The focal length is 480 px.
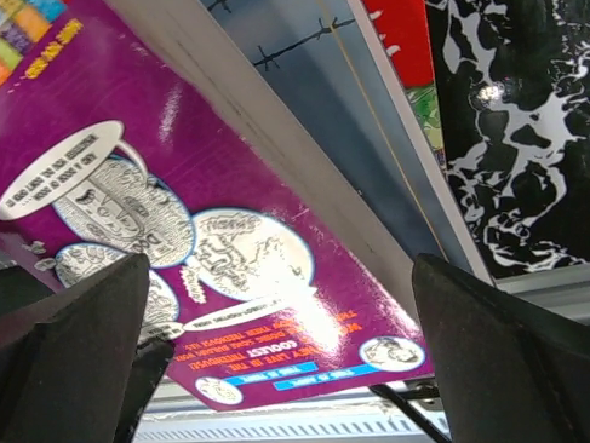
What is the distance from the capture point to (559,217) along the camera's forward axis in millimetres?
240

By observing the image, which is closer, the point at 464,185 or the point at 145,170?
the point at 145,170

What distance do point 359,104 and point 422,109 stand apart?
0.104 feet

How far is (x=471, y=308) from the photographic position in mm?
106

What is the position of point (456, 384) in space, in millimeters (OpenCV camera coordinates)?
(39, 39, 117)

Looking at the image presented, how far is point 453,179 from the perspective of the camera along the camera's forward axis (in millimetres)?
237

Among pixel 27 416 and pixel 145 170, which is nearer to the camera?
pixel 27 416

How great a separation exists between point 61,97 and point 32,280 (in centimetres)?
15.2

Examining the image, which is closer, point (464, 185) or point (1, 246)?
point (1, 246)

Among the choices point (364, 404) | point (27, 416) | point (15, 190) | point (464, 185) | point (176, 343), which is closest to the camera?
point (27, 416)

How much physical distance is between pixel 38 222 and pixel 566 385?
0.528 ft

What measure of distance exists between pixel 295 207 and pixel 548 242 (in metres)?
0.178

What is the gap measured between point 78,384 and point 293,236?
0.228 ft

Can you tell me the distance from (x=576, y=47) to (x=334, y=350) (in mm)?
151

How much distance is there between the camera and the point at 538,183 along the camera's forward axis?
0.751 feet

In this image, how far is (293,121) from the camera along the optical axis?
0.464 feet

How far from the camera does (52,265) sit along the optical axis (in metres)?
0.181

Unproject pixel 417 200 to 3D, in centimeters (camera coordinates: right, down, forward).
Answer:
(3.9, -0.7, 15.4)

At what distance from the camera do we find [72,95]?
0.121 meters

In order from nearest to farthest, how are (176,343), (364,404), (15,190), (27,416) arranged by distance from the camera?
(27,416), (15,190), (176,343), (364,404)

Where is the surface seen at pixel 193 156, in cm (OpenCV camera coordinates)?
(-2.8, -1.8, 12.8)

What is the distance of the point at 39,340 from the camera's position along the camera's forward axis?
3.30 inches

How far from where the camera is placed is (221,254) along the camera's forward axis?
154 mm
